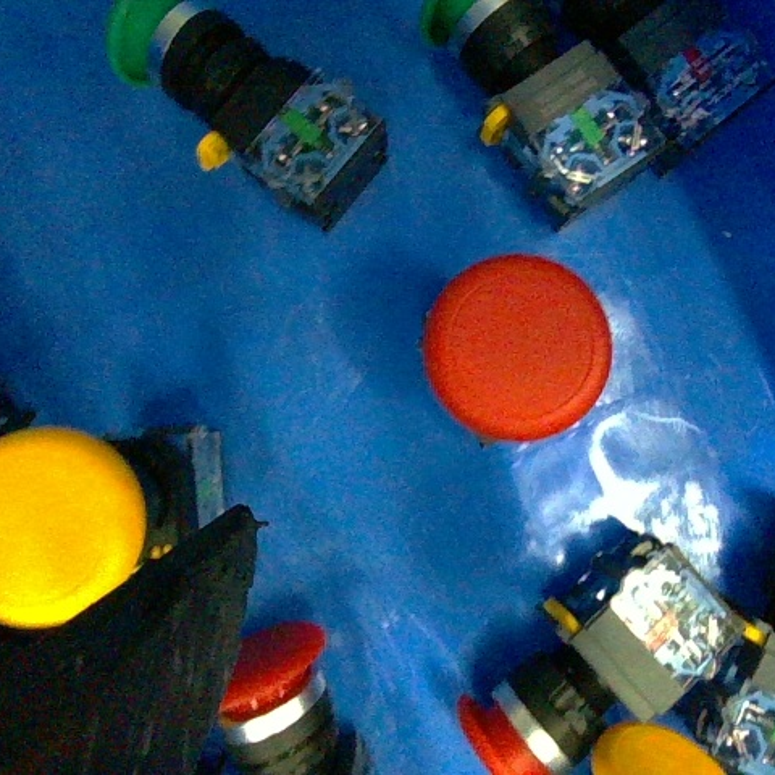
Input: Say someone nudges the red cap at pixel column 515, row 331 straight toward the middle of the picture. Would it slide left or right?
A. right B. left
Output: B
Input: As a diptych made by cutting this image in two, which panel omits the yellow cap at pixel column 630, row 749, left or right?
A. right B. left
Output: B
